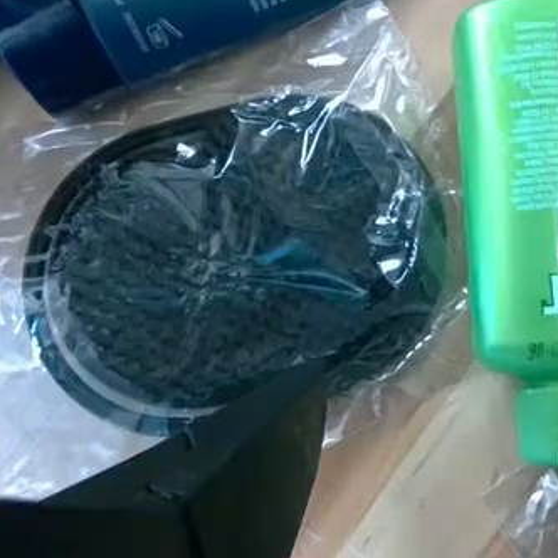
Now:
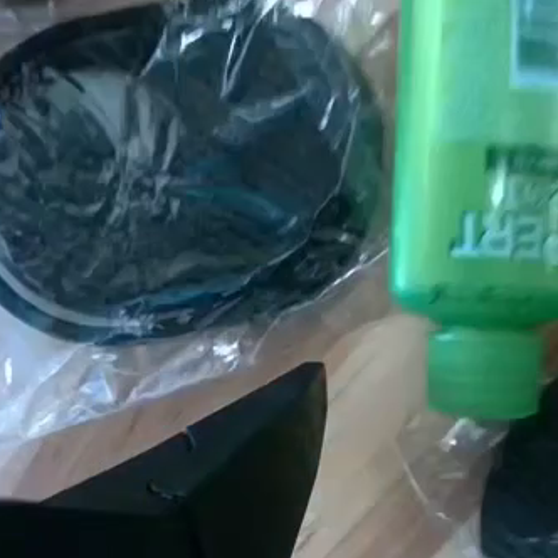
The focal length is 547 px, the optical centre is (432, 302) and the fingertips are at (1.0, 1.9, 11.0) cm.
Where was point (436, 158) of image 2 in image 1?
[511, 228]
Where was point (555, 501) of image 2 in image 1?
out of view
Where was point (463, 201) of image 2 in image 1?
[545, 264]
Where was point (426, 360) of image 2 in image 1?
[512, 417]
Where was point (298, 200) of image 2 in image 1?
[373, 278]
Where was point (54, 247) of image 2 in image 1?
[138, 344]
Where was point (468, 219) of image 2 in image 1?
[555, 279]
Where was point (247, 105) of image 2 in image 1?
[320, 194]
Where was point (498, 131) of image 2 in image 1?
out of view
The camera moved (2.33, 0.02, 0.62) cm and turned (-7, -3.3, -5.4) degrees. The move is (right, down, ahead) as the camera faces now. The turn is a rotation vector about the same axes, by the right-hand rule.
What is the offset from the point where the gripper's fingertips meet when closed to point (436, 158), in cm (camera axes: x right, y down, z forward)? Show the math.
Same point in image 1: (511, 228)
Lens distortion: small
Without the rotation = (511, 228) rotated by (7, 3.3, 5.4) degrees = (556, 167)
Disparity in x = 556 − 436 = 120 px
Pixels from centre = 556 − 432 = 124 px
Depth = (focal length × move right − pixels from centre × move ahead) ÷ disparity = (547 × 2.33 − 124 × 0.62) ÷ 120 = (1274.51 − 76.88) ÷ 120 = 1197.63 ÷ 120 = 10.0 cm
Right of the camera = (x − centre x) × depth ÷ focal length = (436 − 432) × 10.0 ÷ 547 = 0.1 cm
Down from the camera = (y − centre y) × depth ÷ focal length = (158 − 302) × 10.0 ÷ 547 = -2.6 cm
From the fingertips = (right, down, depth) − fingertips = (0.1, -2.6, 10.0) − (1.0, 1.9, 11.0) = (-0.9, -4.5, -1.0) cm
Would the fingertips close on that exact spot? no
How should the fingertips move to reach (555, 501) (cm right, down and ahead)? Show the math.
Same point in image 1: out of view, so can't triangulate
Estimated depth ≈ 11.2 cm
Right of the camera = (x − centre x) × depth ÷ focal length = (555 − 432) × 11.2 ÷ 547 = 2.5 cm
Down from the camera = (y − centre y) × depth ÷ focal length = (501 − 302) × 11.2 ÷ 547 = 4.1 cm
From the fingertips = (right, down, depth) − fingertips = (2.5, 4.1, 11.2) − (1.0, 1.9, 11.0) = (1.5, 2.2, 0.2) cm
Would the fingertips close on that exact spot? no
